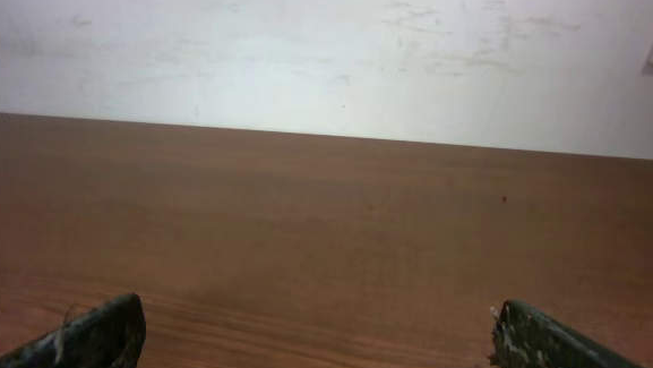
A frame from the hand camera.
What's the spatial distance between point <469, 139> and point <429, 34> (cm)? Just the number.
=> 18.0
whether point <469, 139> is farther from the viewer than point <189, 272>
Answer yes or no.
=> yes
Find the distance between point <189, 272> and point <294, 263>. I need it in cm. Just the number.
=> 9.9
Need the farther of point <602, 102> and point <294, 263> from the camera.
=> point <602, 102>
